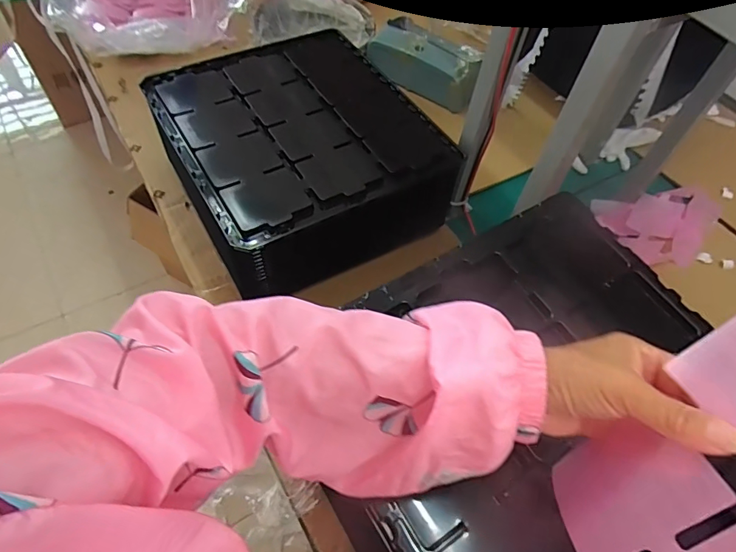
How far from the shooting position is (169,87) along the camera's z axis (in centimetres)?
73.6

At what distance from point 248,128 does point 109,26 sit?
0.59 meters

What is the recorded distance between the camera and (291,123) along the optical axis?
2.272ft

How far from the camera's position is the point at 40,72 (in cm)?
205.5

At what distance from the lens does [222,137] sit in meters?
0.67

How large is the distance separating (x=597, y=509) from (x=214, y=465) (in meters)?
0.22

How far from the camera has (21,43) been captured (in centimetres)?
195.2

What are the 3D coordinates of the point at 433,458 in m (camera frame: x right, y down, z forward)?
(0.039, 0.109, 0.281)

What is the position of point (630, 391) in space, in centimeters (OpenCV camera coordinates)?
(14.0, 6.2, 25.1)

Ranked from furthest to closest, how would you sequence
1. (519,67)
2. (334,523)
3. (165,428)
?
1. (519,67)
2. (334,523)
3. (165,428)

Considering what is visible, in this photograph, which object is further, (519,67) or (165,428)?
(519,67)

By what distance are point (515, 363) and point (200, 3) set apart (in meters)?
1.14

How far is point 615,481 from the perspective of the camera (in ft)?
0.91

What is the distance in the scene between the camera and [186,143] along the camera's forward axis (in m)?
0.66

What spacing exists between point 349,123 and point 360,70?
0.14 metres

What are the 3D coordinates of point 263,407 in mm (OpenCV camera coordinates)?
(-57, 71, 259)

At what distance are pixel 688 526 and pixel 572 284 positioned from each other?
0.23 metres

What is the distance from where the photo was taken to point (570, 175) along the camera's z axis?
94.4cm

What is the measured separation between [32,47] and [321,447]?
2.41 metres

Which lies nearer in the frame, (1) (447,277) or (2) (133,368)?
(2) (133,368)

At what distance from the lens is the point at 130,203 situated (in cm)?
140.6

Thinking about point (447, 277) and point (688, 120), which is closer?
point (447, 277)

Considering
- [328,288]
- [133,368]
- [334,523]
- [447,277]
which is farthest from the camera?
[328,288]
